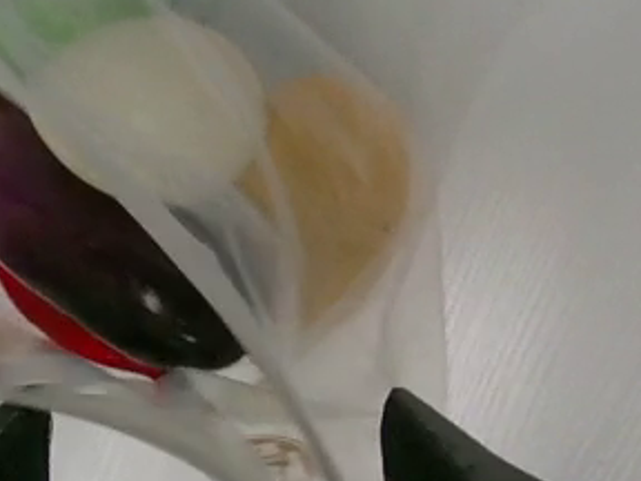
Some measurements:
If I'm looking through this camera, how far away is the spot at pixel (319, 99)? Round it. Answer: 14 inches
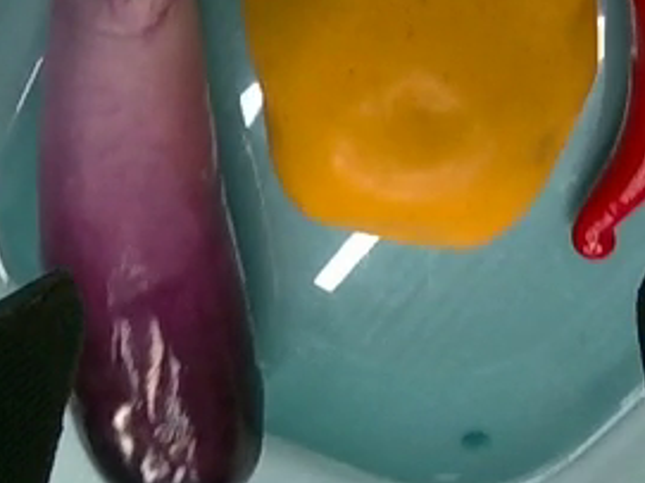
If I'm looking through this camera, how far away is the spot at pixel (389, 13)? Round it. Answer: 6 inches
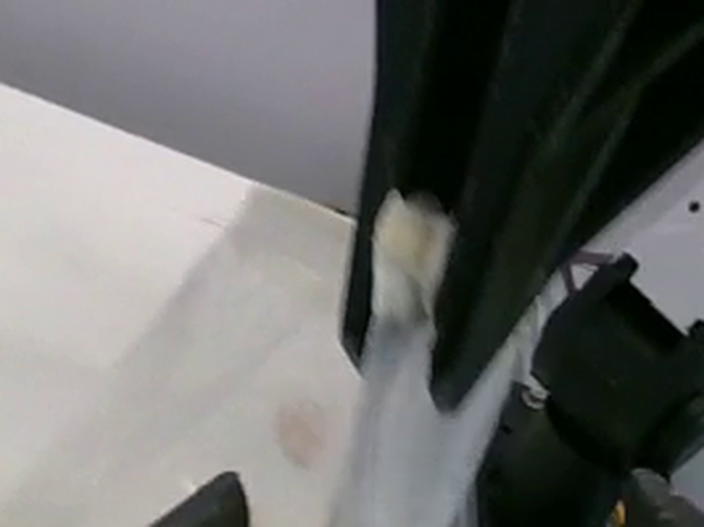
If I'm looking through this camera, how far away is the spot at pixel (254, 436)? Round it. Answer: 20 inches
